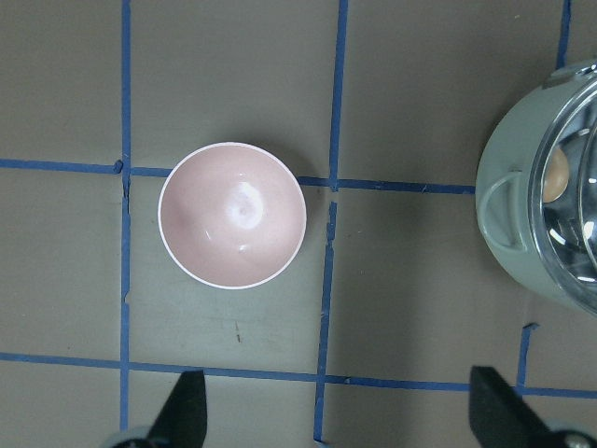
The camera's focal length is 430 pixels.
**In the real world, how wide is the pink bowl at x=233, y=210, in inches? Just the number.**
5.9

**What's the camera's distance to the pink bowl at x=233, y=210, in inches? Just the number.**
19.5

